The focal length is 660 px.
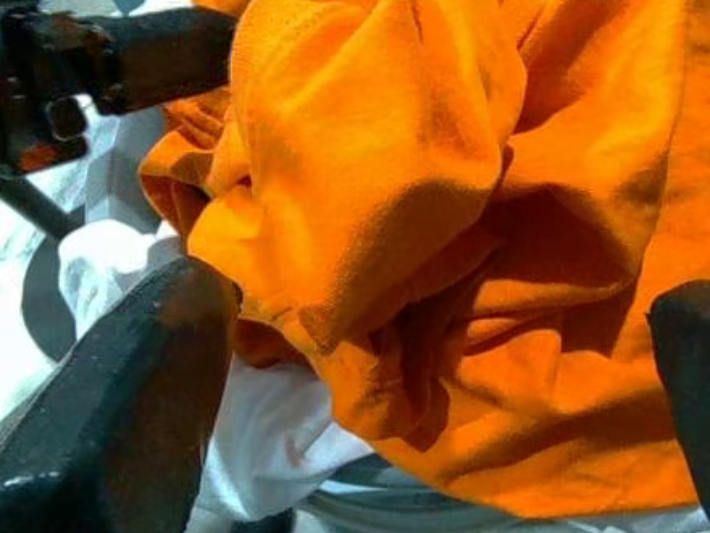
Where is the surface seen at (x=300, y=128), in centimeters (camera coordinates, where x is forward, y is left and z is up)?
(13.2, 1.1, 2.7)

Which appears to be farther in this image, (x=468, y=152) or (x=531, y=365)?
(x=531, y=365)

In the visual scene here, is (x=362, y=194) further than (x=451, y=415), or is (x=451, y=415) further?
(x=451, y=415)

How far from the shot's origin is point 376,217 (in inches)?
4.79

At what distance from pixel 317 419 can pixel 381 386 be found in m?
0.059

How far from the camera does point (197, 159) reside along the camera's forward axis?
0.919ft

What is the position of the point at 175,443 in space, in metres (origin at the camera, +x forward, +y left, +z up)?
(0.077, 0.021, -0.021)

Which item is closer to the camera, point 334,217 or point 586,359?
point 334,217

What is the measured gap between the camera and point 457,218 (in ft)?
0.452

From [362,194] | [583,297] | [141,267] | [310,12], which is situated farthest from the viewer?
[141,267]

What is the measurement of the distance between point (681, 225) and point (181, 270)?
15.9 cm

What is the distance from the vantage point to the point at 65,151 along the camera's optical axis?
0.225 metres

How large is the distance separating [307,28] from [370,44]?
0.015 metres

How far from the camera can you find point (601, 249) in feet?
0.561

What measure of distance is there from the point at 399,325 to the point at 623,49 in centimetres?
10.7

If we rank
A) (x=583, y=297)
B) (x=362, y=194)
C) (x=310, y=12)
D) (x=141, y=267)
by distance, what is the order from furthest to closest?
(x=141, y=267), (x=583, y=297), (x=310, y=12), (x=362, y=194)

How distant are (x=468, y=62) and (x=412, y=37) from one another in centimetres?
1.7

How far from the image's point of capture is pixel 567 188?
0.523 ft

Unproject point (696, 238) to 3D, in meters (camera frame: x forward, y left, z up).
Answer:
(0.194, -0.106, 0.009)

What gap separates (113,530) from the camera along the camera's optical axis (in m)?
0.063

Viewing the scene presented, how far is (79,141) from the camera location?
227 mm

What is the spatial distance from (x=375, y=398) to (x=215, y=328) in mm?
111

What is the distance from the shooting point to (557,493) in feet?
0.650
